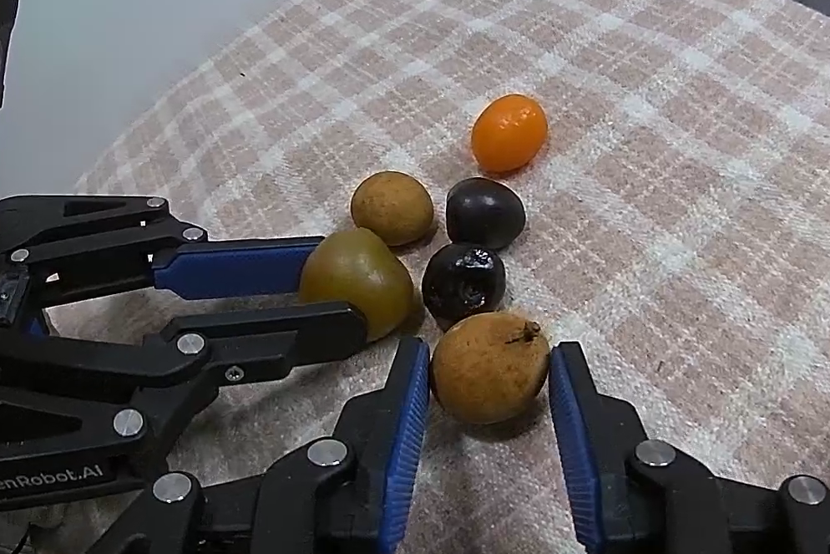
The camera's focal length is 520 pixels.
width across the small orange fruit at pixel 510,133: 2.8 cm
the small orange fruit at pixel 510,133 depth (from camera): 17.2 cm
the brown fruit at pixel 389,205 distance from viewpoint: 16.5 cm
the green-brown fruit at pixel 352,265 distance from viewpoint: 14.3 cm
